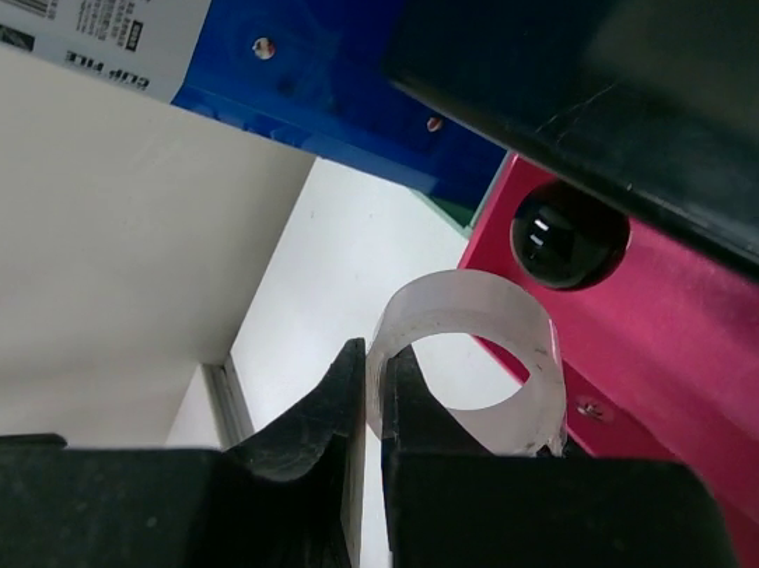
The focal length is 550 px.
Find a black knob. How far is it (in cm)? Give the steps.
Location: (567, 237)
Edges: (515, 214), (616, 265)
Span in pixels = sqrt((616 - 515)**2 + (265 - 214)**2) = 113 px
Physical span ~ 2.8 cm
Depth = focal length * physical span / span in pixels = 550 * 2.8 / 113 = 13.6 cm
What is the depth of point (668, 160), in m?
0.096
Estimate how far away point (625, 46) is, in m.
0.107
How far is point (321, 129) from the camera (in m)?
0.239
